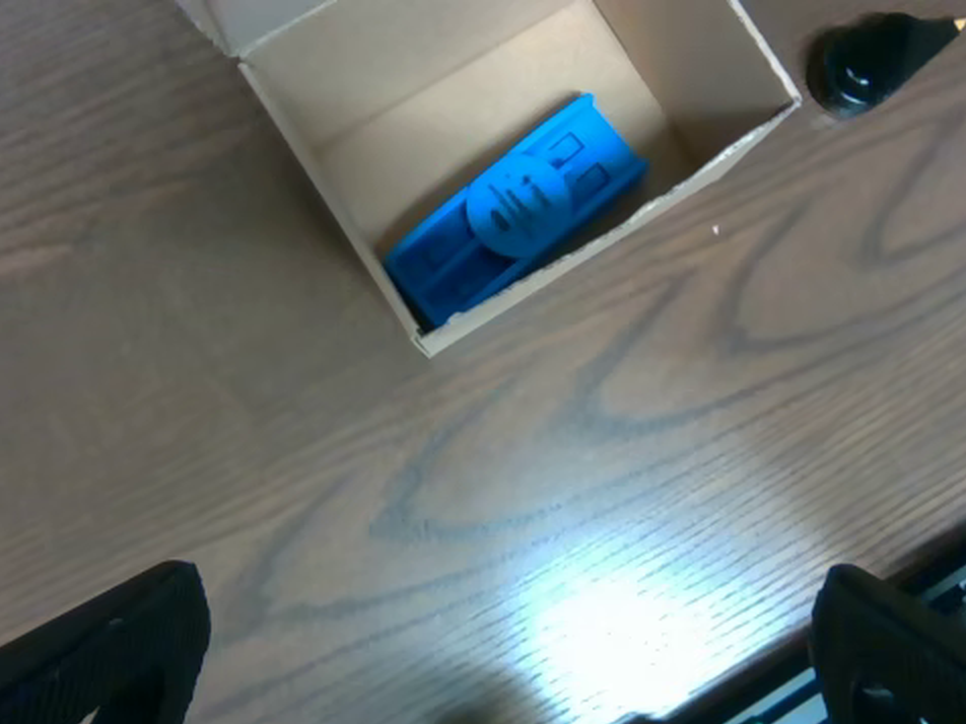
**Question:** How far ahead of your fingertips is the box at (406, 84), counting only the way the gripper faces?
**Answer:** approx. 32.4 cm

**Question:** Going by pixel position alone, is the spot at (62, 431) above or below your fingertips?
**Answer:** above

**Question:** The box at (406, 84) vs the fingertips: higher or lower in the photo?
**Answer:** higher

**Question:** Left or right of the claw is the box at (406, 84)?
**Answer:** left

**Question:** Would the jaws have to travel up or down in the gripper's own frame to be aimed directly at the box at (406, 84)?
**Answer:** up

